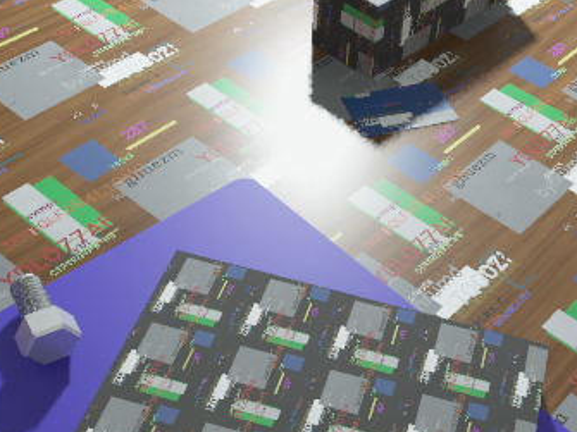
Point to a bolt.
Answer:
[42,322]

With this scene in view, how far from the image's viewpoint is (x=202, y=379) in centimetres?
52.8

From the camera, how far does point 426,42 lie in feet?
2.72

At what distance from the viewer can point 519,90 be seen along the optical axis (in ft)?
2.59

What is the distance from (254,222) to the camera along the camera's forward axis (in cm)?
66.6

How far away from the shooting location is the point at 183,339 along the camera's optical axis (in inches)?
21.58

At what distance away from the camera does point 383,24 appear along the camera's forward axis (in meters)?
0.76

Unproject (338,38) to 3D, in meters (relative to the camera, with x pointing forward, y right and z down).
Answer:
(0.795, 0.044, -0.152)

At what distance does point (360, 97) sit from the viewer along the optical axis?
30.46 inches

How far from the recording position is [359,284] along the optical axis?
62.6cm
